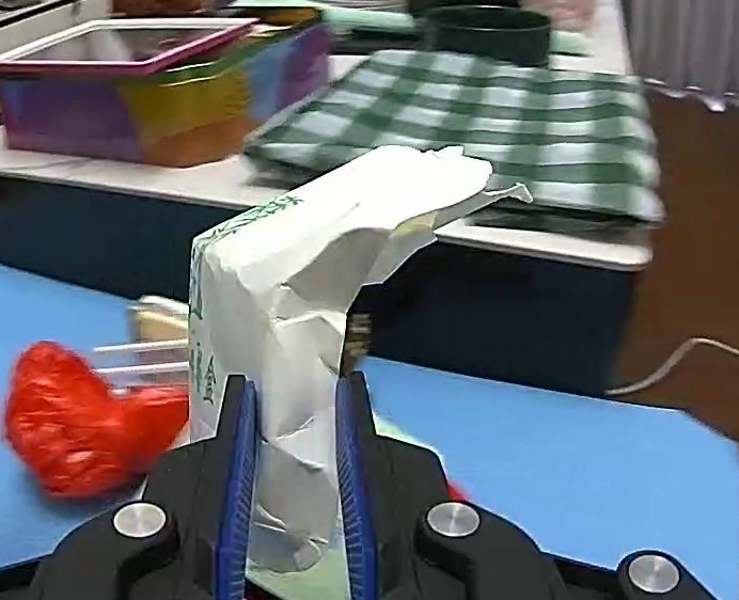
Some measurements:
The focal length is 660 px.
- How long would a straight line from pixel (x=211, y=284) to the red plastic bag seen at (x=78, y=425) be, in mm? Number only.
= 223
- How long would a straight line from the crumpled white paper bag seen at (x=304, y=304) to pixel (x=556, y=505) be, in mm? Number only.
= 257
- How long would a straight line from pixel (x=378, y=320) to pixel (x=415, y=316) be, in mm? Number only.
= 26
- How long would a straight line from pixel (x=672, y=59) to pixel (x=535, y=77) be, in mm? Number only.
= 1679
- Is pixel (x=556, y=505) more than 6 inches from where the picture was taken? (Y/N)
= Y
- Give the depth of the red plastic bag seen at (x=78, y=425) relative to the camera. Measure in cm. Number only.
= 31.0
